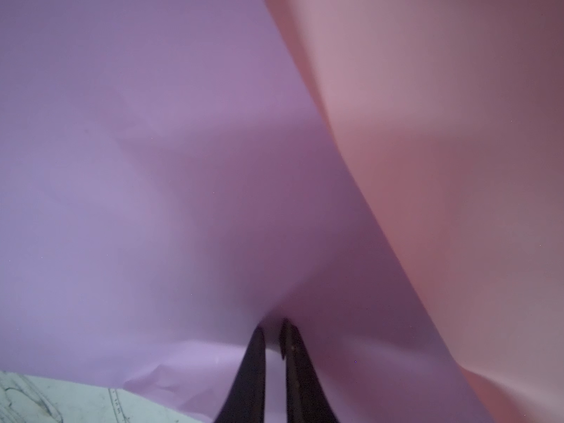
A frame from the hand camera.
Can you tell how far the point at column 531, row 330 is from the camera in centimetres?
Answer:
8.5
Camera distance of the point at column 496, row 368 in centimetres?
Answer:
9.1
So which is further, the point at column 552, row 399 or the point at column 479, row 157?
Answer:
point at column 552, row 399
